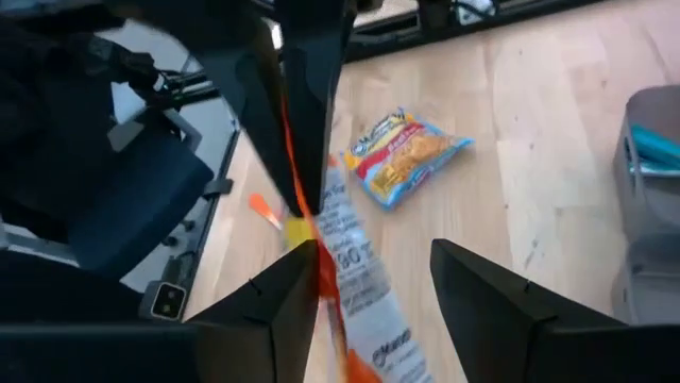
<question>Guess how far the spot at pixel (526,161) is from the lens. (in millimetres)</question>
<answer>The spot at pixel (526,161) sits about 397 millimetres away.</answer>
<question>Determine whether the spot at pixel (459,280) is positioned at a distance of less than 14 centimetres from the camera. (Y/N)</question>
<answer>Y.</answer>
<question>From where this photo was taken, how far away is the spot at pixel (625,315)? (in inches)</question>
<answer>I'd estimate 10.3 inches.</answer>
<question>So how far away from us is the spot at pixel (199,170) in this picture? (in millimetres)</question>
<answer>It's roughly 1132 millimetres from the lens.</answer>
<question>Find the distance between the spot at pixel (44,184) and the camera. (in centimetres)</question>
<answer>The spot at pixel (44,184) sits about 110.4 centimetres away.</answer>
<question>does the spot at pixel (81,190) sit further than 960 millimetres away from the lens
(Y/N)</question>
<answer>Y.</answer>
